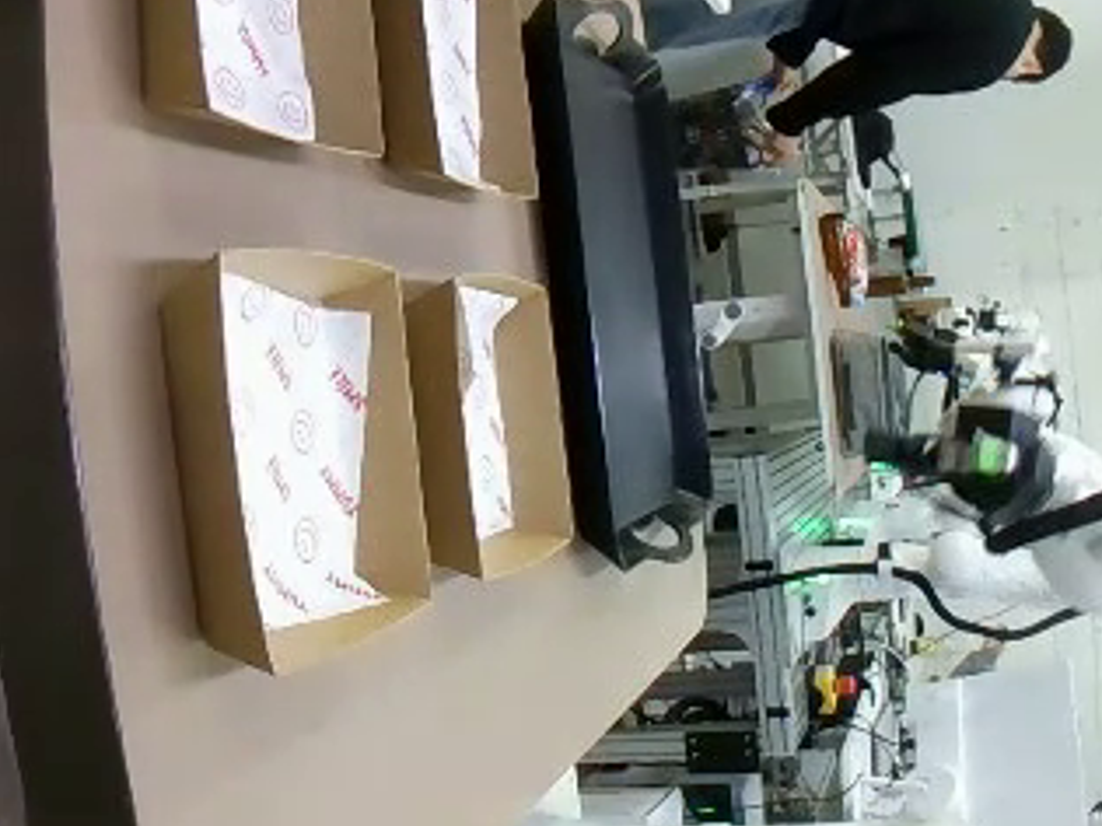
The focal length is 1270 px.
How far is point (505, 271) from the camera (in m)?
0.72
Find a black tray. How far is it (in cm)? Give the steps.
Position in the image: (648, 435)
Opposite edges: (588, 1), (650, 558)
Size in the image = √((650 − 588)² + (558 − 1)²) = 560 px
Physical size ≈ 41.5 cm
Distance = focal length × physical size / size in the image = 1270 × 41.5 / 560 = 94.1 cm
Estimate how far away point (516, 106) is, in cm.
75.2
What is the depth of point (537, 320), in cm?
74.5
